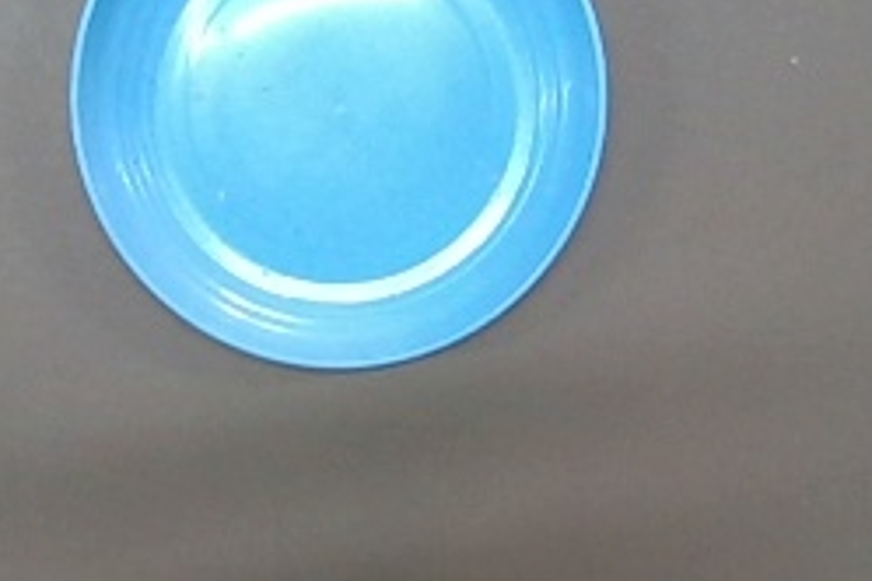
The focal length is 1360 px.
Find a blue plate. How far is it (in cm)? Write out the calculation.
Location: (337, 78)
Endpoints: (71, 96), (604, 96)
Span in the image = 604 - 71 = 533 px
True span ~ 19.8 cm
Depth = focal length * true span / span in the image = 1360 * 19.8 / 533 = 50.5 cm
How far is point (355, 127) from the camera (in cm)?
51.9
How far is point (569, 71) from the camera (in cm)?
50.8
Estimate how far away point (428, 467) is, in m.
0.553
